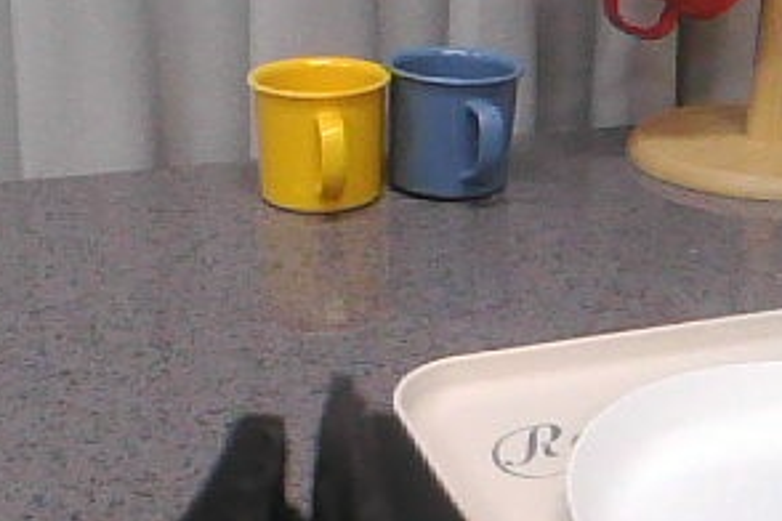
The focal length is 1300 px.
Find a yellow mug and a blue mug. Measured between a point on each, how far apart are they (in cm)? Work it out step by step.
Yellow mug: pixel (317, 102), depth ≈ 66.5 cm
Blue mug: pixel (456, 94), depth ≈ 68.5 cm
Offset across the image ≈ 7.3 cm
Depth offset = 68.5 − 66.5 = 2.0 cm
Total distance = √(offset across the image² + depth offset²) = √(7.3² + 2.0²) = 7.6 cm
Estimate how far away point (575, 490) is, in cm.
40.2
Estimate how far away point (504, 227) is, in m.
0.676
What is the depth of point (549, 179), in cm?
74.2
